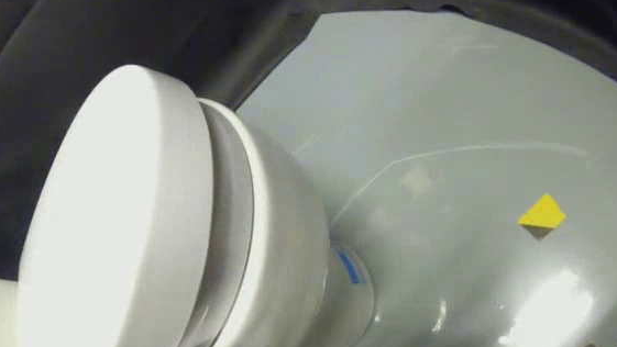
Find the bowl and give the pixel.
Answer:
(288, 282)

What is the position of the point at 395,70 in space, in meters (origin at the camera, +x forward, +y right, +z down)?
(0.675, 0.183, -0.234)

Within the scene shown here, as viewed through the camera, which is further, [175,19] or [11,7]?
[175,19]

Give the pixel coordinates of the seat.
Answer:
(240, 228)

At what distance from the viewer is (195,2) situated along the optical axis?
0.762m

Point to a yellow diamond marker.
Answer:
[541, 215]

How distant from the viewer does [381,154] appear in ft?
2.058

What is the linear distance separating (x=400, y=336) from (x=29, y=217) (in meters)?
0.953

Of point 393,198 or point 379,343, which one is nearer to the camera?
point 379,343

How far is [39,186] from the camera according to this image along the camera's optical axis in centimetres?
73.6

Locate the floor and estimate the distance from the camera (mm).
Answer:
(459, 174), 537 mm

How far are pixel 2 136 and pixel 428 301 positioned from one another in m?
0.933

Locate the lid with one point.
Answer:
[119,239]

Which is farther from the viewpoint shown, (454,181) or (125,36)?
(125,36)

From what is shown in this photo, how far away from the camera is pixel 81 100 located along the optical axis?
709mm

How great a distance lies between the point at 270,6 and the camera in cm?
89.5

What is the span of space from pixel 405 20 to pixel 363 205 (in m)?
0.475

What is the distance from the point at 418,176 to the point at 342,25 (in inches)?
18.00

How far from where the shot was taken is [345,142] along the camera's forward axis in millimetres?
677

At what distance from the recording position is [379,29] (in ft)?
2.402

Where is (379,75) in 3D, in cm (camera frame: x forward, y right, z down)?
(68.7, 15.3, -22.4)

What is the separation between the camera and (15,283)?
37.8 centimetres
